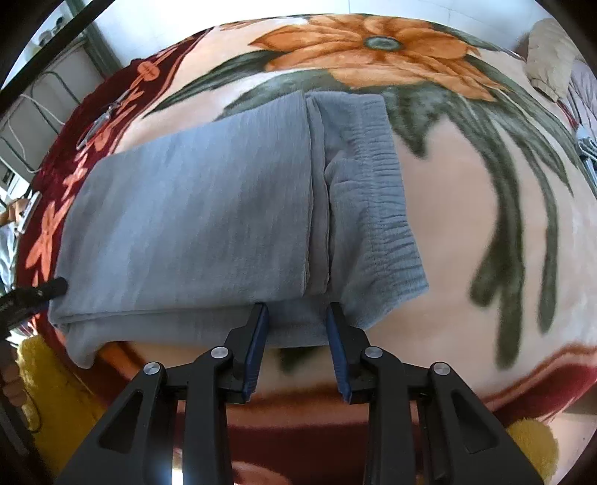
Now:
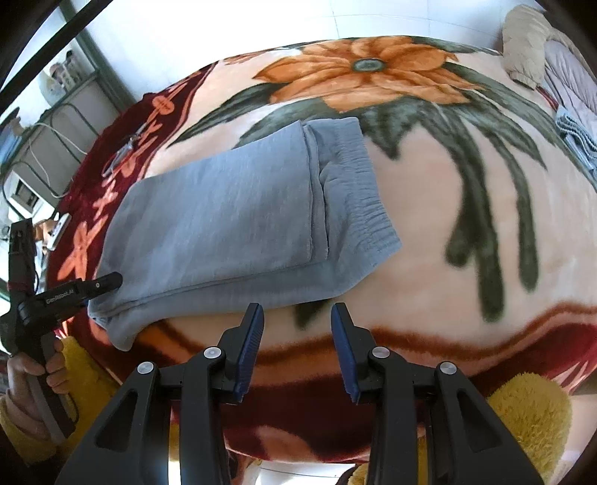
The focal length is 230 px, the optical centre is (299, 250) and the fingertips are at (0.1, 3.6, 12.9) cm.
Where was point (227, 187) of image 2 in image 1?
[197, 174]
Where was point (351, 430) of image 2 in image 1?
[338, 473]
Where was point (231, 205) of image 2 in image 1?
[200, 201]
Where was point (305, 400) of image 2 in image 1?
[288, 446]
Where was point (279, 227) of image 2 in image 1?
[263, 239]
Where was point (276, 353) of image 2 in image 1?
[254, 399]
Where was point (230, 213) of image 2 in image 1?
[199, 212]
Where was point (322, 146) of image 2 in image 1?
[330, 127]
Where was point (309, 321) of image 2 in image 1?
[296, 365]
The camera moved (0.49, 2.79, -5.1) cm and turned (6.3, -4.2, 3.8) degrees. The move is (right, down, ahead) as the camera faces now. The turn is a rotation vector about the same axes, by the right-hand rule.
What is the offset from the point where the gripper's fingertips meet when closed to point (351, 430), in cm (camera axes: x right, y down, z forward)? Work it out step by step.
Match in image 1: (338, 473)
Lens distortion: too large to triangulate
Depth by eye ≈ 13.0 cm
Right of the camera ≈ 3.9 cm
Down from the camera ≈ 13.6 cm
From the fingertips = (right, down, depth) - fingertips = (3.9, 13.6, 13.0) - (0.1, 3.6, 12.9) = (3.8, 10.0, 0.1) cm
Between the fingers? no
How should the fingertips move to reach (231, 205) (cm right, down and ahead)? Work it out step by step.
Match in image 1: (200, 201)
Lens distortion: small
Corrected for the turn = (200, 201) rotated by (-6.3, 4.2, -3.8) degrees = (219, 234)
Parallax in y = 234 - 205 = 29 px
Pixels from centre = 234 - 250 = -16 px
Depth = (focal length · move down - pixels from centre · move ahead) / parallax = (230 · 2.79 - (-16) · (-5.1)) / 29 = (641.7 - 81.6) / 29 = 560.1 / 29 = 19.3 cm
Right of the camera ≈ -5.9 cm
Down from the camera ≈ -3.9 cm
From the fingertips = (right, down, depth) - fingertips = (-5.9, -3.9, 19.3) - (0.1, 3.6, 12.9) = (-6.0, -7.5, 6.4) cm
Between the fingers? no
